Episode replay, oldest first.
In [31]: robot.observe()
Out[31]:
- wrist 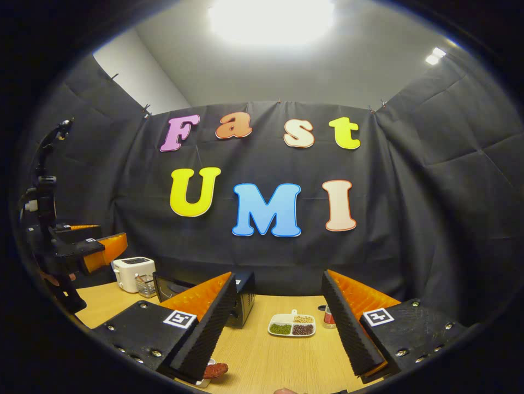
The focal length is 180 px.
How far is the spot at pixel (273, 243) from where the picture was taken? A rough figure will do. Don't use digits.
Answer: Eight hundred fourteen millimetres
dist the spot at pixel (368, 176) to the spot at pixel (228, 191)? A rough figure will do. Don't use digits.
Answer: Seven hundred sixty-seven millimetres
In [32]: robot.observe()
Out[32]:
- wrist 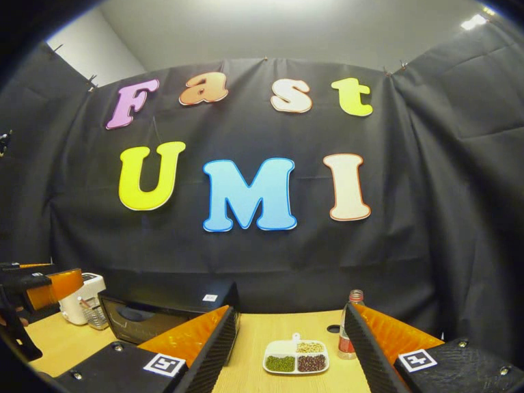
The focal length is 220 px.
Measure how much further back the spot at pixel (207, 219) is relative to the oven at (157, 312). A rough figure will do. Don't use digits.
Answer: Three hundred ninety-six millimetres
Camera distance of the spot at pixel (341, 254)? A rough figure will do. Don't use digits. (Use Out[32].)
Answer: Seven hundred sixteen millimetres
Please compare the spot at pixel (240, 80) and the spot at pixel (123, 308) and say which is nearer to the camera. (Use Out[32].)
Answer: The spot at pixel (123, 308)
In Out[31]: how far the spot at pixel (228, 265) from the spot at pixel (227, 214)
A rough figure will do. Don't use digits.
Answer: Two hundred ninety-two millimetres
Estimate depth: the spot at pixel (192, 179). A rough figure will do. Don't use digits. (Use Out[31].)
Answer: Nine hundred seventy-seven millimetres
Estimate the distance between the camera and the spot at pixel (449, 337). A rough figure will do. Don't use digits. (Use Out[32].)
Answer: Three hundred ninety-eight millimetres
